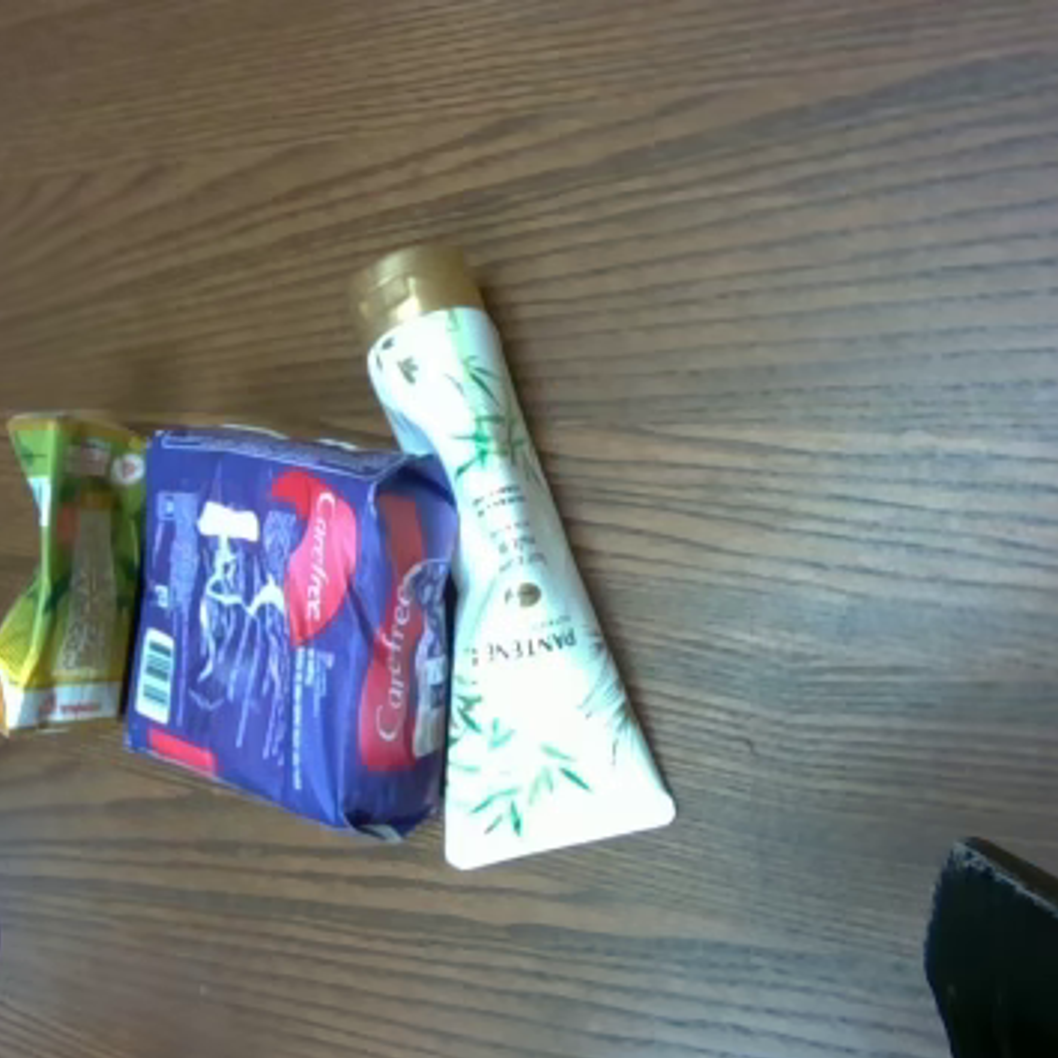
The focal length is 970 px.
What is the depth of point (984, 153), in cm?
30.1
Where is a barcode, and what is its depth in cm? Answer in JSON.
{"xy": [153, 667], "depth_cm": 36.0}
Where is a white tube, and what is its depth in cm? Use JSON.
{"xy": [554, 781], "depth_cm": 31.2}
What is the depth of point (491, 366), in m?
0.335
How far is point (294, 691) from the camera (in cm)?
31.9
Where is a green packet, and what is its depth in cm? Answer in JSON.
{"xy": [49, 676], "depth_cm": 39.7}
